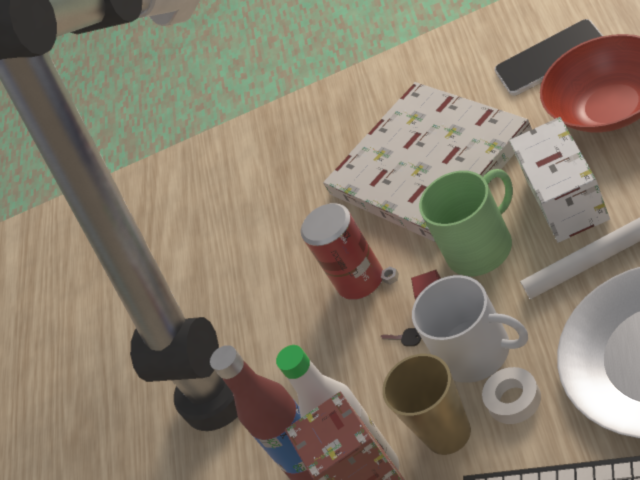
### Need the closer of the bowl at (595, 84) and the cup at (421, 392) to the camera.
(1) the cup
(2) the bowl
1

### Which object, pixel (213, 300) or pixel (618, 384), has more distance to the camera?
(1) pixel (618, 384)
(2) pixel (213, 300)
2

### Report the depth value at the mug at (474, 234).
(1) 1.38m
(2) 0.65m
1

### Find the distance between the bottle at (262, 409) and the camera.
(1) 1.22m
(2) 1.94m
1

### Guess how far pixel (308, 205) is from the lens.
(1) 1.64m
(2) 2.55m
1

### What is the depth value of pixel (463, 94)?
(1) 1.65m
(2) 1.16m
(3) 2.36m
1

